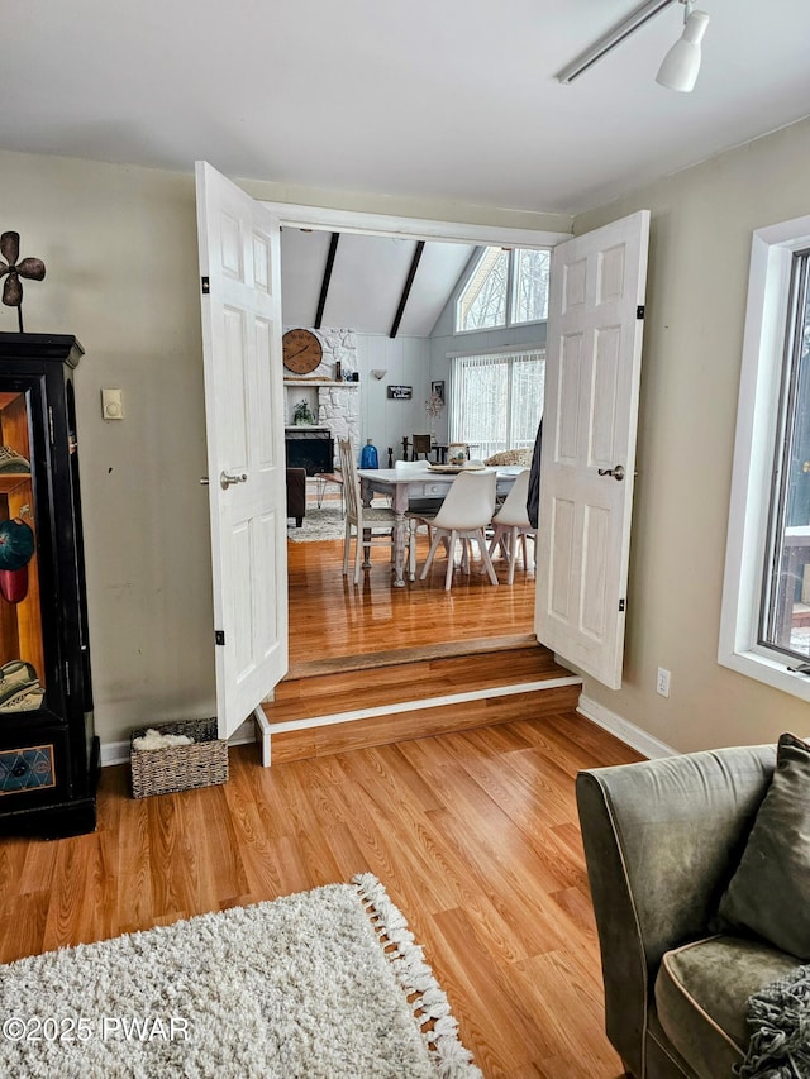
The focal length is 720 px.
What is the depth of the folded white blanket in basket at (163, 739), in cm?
289.8
